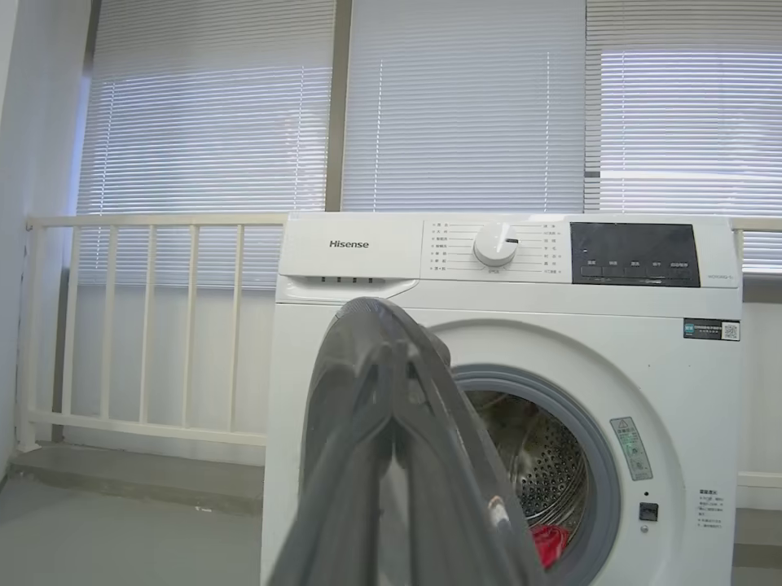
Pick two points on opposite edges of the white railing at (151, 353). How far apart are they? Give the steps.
Physical size ~ 69.8 cm
Edge pixels: (151, 216), (151, 435)
Size in the image = 435 - 216 = 219 px
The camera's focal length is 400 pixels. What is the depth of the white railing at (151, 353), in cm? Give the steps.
Distance = focal length * physical size / size in the image = 400 * 69.8 / 219 = 127.5 cm
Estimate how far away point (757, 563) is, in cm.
101.9
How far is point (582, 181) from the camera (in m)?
1.240
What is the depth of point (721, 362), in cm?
44.3
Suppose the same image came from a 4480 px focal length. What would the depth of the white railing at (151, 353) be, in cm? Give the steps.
Distance = focal length * physical size / size in the image = 4480 * 69.8 / 219 = 1427.9 cm
